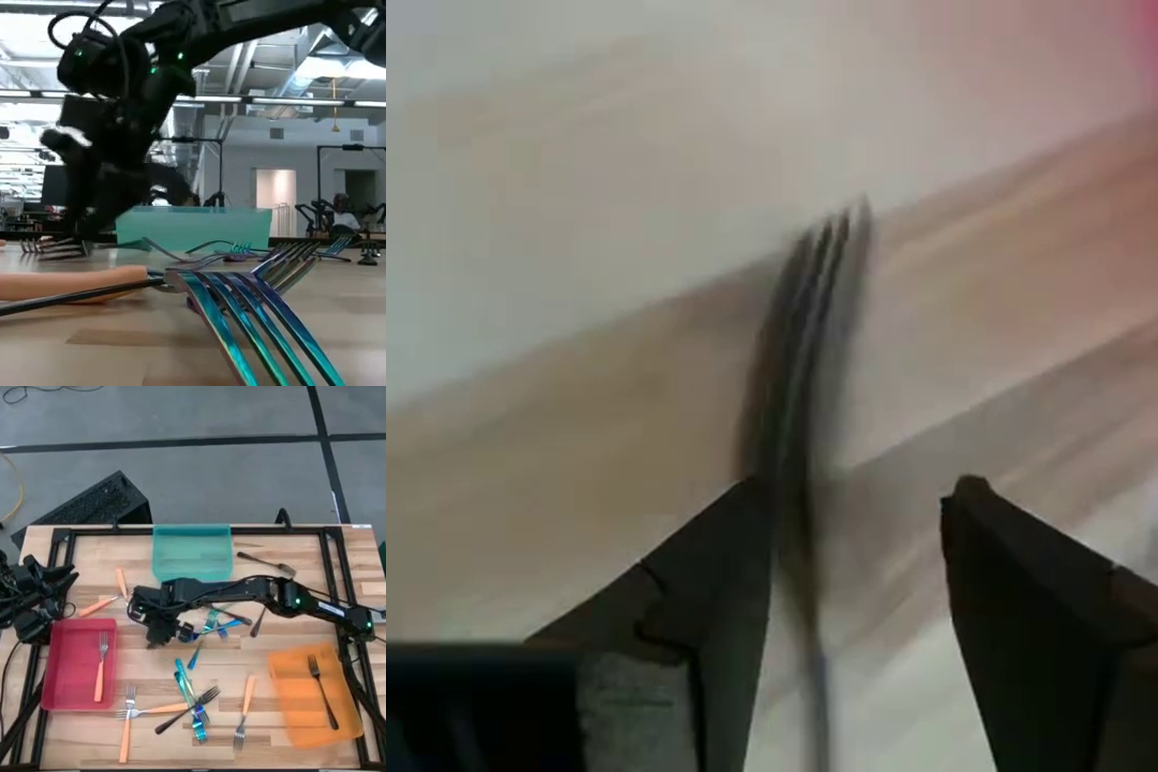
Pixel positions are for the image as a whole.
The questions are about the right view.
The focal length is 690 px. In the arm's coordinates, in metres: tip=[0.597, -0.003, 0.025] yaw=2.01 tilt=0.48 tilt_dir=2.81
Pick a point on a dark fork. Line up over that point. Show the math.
Dark fork: at (802, 322)
Going straight down, the gripper lands at: (820, 492)
Gap right in the picture ≈ -0.004 m
Gap up in the picture ≈ 0.029 m
Picture right, in the arm's axes = (cos(yaw), sin(yaw)) = (cos(2.01), sin(2.01)) = (-0.425, 0.905)
Picture up, in the arm's axes = (-sin(yaw), cos(yaw)) = (-0.905, -0.425)
Move = gap right · picture right + gap up · picture up = -0.004 · (-0.425, 0.905) + 0.029 · (-0.905, -0.425) = (-0.025, -0.016) m
Goal = tip + move = (0.597, -0.003) + (-0.025, -0.016) = (0.572, -0.019) m
Length of the move = √((-0.025)² + (-0.016)²) = 0.030 m
Lined up already (within 0.02 m)? 0.030 ≥ 0.02, so no
